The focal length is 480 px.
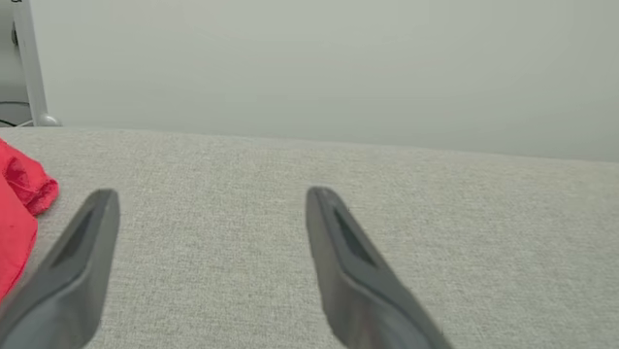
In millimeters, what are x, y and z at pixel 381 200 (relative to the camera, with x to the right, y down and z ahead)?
(54, 20, 394)

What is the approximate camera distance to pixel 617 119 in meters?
0.737

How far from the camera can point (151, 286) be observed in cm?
27.8

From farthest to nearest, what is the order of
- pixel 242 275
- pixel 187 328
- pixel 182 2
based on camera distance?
pixel 182 2
pixel 242 275
pixel 187 328

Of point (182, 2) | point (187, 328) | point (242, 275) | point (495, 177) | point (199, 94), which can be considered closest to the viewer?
point (187, 328)

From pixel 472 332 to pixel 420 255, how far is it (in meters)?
0.063

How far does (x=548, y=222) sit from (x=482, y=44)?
33.9 centimetres

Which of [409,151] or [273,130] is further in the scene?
[273,130]

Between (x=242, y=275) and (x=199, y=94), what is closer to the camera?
(x=242, y=275)

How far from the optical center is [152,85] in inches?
26.82

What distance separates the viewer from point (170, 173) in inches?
15.28

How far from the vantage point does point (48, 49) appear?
643 millimetres

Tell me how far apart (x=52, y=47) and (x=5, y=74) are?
105.0 cm

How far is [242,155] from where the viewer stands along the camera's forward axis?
43.5cm

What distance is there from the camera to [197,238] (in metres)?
0.321

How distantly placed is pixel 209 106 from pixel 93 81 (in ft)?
0.602

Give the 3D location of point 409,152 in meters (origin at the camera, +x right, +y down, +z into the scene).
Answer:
(0.095, -0.022, 0.503)

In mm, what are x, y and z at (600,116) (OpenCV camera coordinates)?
(381, -79, 734)

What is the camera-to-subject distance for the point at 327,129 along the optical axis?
72.9 cm

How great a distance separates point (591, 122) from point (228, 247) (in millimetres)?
611

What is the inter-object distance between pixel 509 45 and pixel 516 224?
35.9cm

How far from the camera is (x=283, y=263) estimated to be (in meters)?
0.313

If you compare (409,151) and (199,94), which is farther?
(199,94)
